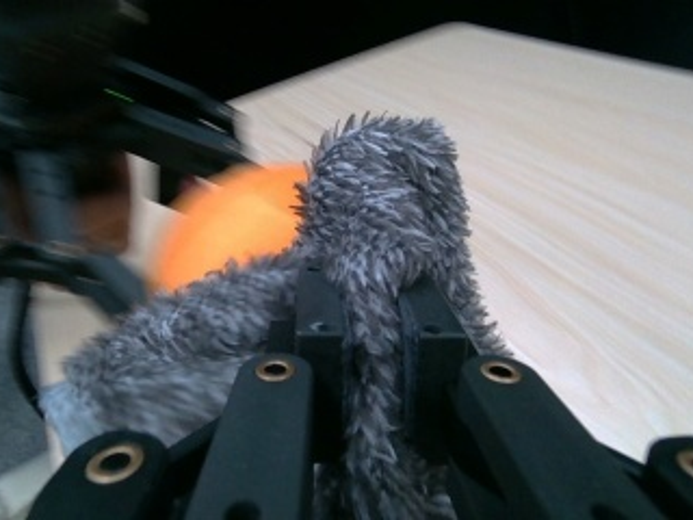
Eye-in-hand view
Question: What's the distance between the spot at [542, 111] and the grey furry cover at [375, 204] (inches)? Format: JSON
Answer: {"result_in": 16.2}

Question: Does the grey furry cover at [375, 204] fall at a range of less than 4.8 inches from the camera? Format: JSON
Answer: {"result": true}

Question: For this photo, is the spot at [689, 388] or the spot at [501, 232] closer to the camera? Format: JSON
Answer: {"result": "spot at [689, 388]"}

